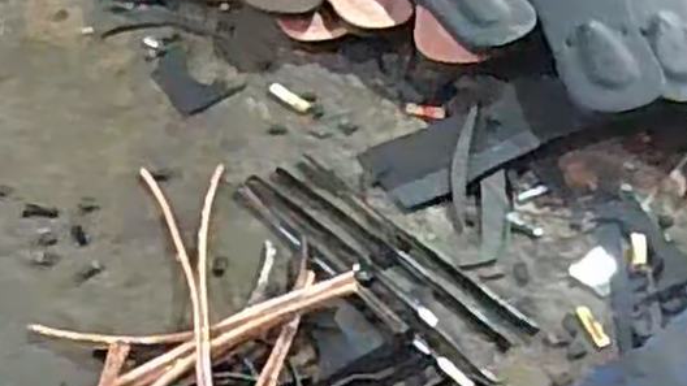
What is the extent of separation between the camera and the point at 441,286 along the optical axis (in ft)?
2.349

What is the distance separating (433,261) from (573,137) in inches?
6.59

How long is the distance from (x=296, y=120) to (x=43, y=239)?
22.5 centimetres

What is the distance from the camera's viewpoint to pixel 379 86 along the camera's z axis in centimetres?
82.7

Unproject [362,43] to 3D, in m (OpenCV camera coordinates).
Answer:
(0.016, -0.131, 0.846)

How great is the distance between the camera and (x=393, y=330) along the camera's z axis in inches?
27.02

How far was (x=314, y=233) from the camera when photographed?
0.729 m

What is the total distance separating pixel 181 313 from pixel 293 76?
24.5 cm

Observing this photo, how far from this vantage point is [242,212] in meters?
0.738

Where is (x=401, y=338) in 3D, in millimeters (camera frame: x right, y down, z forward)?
(40, 101, 683)

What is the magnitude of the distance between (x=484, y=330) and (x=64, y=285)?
30.1 cm

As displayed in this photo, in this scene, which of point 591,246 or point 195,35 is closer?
point 591,246

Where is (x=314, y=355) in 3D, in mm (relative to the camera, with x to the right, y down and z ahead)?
(-20, 111, 669)

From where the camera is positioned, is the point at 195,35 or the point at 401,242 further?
the point at 195,35

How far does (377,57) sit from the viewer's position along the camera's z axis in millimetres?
841

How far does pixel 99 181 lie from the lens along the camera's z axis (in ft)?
2.444

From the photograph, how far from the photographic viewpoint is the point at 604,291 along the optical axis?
28.26 inches

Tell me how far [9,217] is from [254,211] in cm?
18.2

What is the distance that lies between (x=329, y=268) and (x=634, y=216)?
9.43 inches

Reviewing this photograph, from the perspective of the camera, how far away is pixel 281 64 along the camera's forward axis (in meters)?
0.837

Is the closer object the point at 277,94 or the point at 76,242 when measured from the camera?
the point at 76,242
